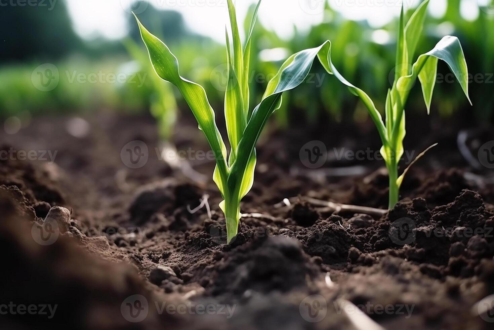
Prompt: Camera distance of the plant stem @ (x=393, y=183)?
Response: 42.2 cm, roughly.

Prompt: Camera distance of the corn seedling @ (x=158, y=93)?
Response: 81.3 cm, roughly.

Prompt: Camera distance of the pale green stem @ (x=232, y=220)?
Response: 38.6 cm, roughly.

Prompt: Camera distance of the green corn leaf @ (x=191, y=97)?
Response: 37.3 cm, roughly.

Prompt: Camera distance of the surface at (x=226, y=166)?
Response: 38.2 cm, roughly.

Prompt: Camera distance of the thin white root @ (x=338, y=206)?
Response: 45.5 cm, roughly.

